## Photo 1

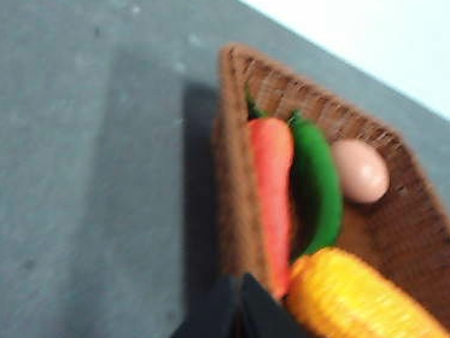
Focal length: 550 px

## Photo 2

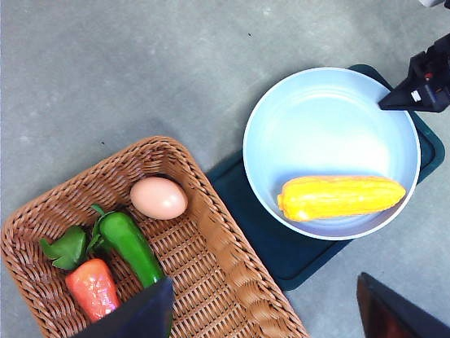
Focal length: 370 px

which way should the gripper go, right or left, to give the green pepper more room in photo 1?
left
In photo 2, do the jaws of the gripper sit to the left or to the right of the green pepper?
right
